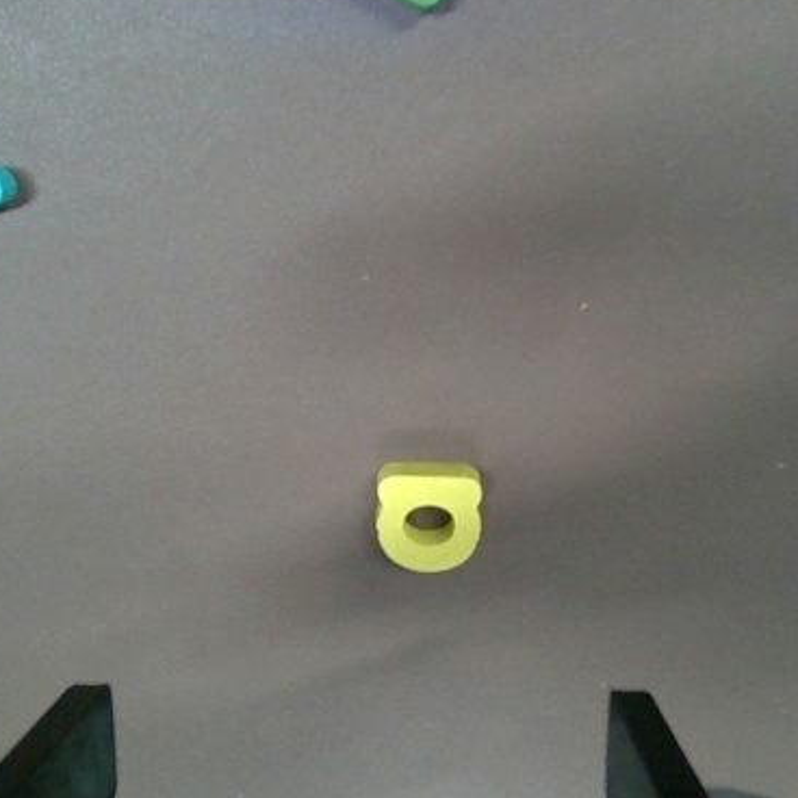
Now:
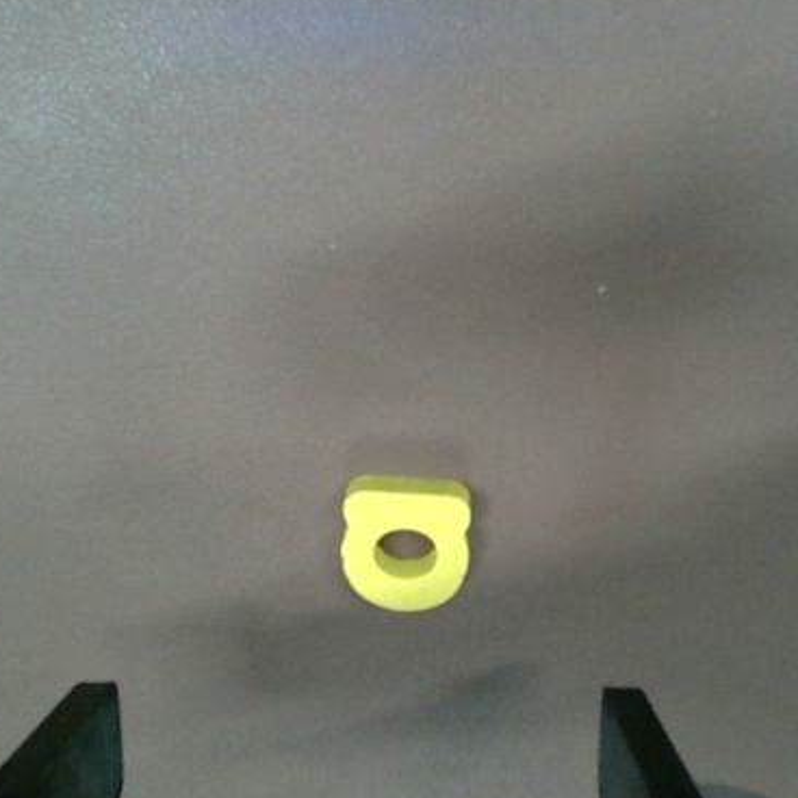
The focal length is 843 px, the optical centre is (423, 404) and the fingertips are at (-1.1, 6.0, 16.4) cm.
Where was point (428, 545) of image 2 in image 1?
[447, 518]
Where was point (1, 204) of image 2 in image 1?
[87, 249]
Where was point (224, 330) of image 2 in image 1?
[275, 346]
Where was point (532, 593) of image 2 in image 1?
[535, 551]
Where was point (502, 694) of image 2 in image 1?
[510, 635]
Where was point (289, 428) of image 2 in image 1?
[330, 425]
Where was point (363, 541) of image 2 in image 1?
[394, 517]
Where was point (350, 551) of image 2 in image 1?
[383, 526]
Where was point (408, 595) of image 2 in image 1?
[432, 559]
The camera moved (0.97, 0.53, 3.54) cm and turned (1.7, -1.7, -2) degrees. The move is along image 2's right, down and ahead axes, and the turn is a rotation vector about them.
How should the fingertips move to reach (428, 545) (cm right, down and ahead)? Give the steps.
Match in image 1: (447, 518)
Lens distortion: small
Corrected for the turn = (447, 518) rotated by (-1.7, 1.7, 2) degrees = (468, 545)
Disparity in x = 468 - 428 = 40 px
Pixels from centre = 468 - 423 = 45 px
Depth = (focal length * move right - pixels from centre * move ahead) / disparity = (843 * 0.97 - 45 * 3.54) / 40 = (817.71 - 159.3) / 40 = 658.41 / 40 = 16.5 cm
Right of the camera = (x - centre x) * depth / focal length = (428 - 423) * 16.5 / 843 = 0.1 cm
Down from the camera = (y - centre y) * depth / focal length = (545 - 404) * 16.5 / 843 = 2.8 cm
Offset = (right, down, depth) - fingertips = (0.1, 2.8, 16.5) - (-1.1, 6.0, 16.4) = (1.2, -3.2, 0.1) cm
Would the fingertips close on that exact spot? no
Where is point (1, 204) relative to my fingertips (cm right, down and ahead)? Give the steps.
Match in image 1: (87, 249)
Lens distortion: small
Corrected for the turn = (87, 249) rotated by (-1.7, 1.7, 2) degrees = (122, 265)
Disparity in x = 122 - 1 = 121 px
Pixels from centre = 122 - 423 = -301 px
Depth = (focal length * move right - pixels from centre * move ahead) / disparity = (843 * 0.97 - (-301) * 3.54) / 121 = (817.71 - (-1065.54)) / 121 = 1883.25 / 121 = 15.6 cm
Right of the camera = (x - centre x) * depth / focal length = (1 - 423) * 15.6 / 843 = -7.8 cm
Down from the camera = (y - centre y) * depth / focal length = (204 - 404) * 15.6 / 843 = -3.7 cm
Offset = (right, down, depth) - fingertips = (-7.8, -3.7, 15.6) - (-1.1, 6.0, 16.4) = (-6.7, -9.7, -0.8) cm
Would the fingertips close on that exact spot? no
